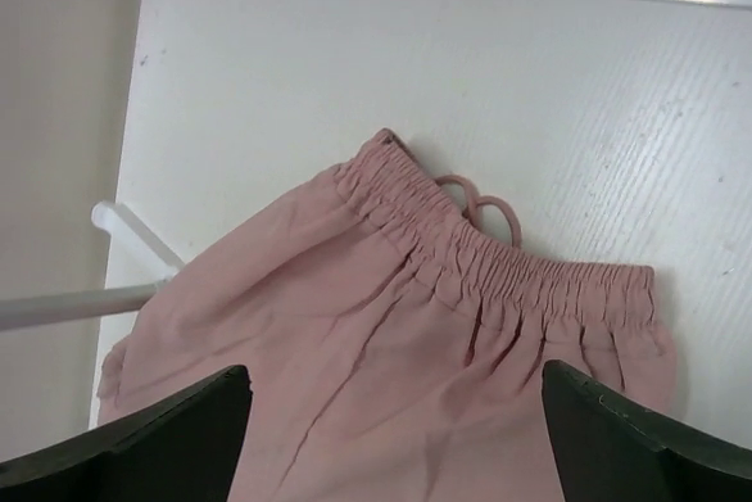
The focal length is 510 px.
- In an upside-down mirrored copy of this picture, flipped only top to bottom, which half holds the white pole located at (77, 304): right or left?
- Left.
- If I poke the left side of the gathered waistband located at (513, 261), as seen in the image, does it move closer to the white pole located at (77, 304)?
- No.
- If someone said the camera shows the gathered waistband located at (513, 261) on the gripper's right, would you disagree or agree?
- Agree.
